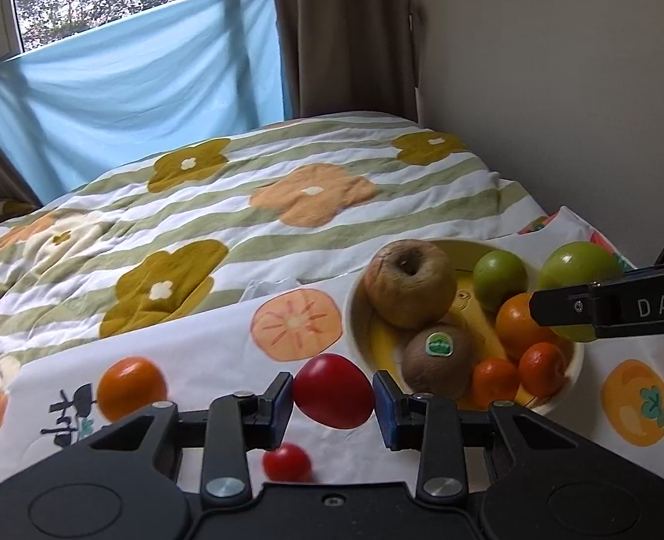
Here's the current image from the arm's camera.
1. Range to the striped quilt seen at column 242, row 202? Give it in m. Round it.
0.86m
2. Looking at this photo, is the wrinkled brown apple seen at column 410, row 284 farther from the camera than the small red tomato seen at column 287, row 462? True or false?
true
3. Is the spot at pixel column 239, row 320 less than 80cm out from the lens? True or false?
true
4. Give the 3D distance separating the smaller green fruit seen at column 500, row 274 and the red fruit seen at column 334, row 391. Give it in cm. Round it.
22cm
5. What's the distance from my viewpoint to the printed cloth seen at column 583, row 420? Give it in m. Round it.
0.23m
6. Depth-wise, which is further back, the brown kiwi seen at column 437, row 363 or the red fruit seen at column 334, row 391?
the brown kiwi
